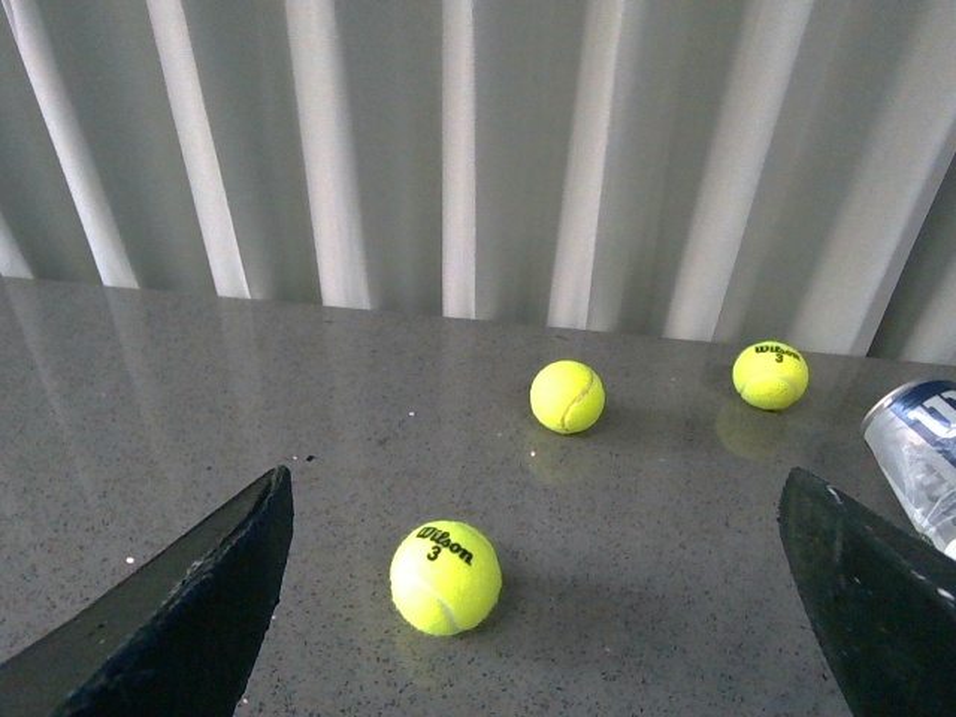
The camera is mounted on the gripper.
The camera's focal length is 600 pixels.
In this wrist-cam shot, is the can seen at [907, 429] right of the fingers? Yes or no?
Yes.
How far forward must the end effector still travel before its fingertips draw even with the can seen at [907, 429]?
Roughly 260 millimetres.
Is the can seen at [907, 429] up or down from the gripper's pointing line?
Down.
